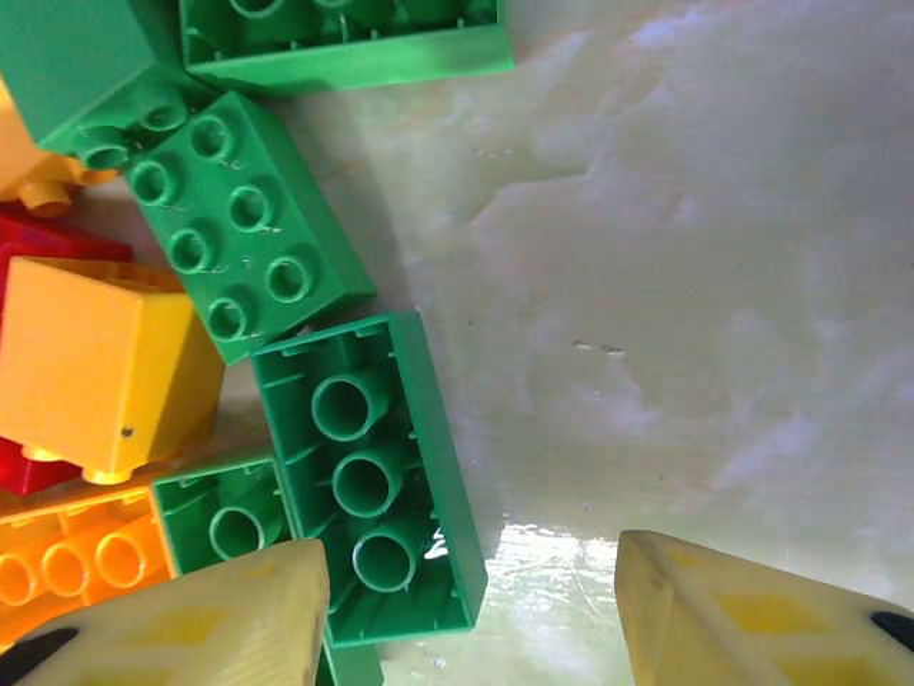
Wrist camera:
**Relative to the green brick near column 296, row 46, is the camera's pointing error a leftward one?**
no

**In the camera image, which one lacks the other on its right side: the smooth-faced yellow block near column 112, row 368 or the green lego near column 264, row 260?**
the green lego

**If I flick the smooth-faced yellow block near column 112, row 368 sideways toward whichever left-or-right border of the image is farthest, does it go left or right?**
right

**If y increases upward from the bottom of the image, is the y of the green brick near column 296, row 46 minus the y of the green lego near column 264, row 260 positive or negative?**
positive

